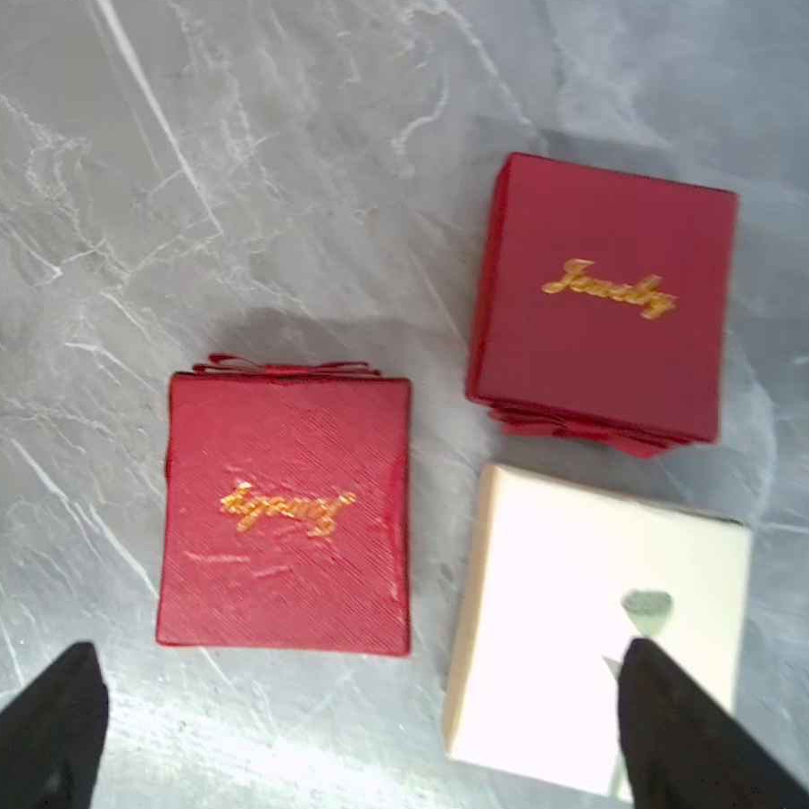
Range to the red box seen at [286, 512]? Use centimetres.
Depth: 20.4 cm.
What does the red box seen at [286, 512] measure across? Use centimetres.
The red box seen at [286, 512]: about 8.1 cm.
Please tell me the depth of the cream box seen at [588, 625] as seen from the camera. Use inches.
About 7.7 in.
